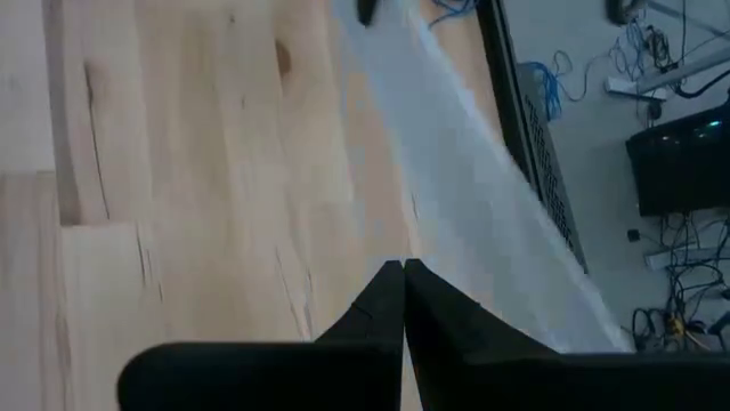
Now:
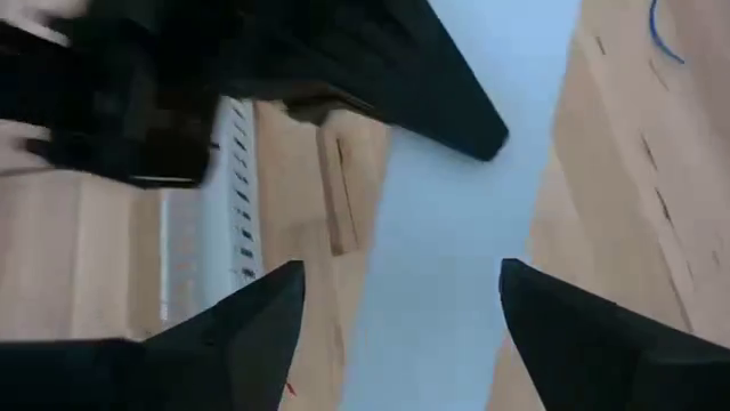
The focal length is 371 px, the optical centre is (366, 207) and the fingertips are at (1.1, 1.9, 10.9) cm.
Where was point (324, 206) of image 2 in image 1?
[52, 151]
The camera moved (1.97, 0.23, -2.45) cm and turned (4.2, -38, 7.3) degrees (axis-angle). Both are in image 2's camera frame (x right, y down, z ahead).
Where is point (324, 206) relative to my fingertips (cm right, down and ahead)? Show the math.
In image 1: (52, 151)
Lens distortion: small, but the parallax is too slight for a reliable depth
Depth by eye: about 28.5 cm
Right of the camera = (x - centre x) * depth / focal length = (324 - 366) * 28.5 / 371 = -3.2 cm
Down from the camera = (y - centre y) * depth / focal length = (206 - 207) * 28.5 / 371 = -0.1 cm
Offset = (right, down, depth) - fingertips = (-3.2, -0.1, 28.5) - (1.1, 1.9, 10.9) = (-4.3, -2.0, 17.6) cm
Would the fingertips close on that exact spot? no
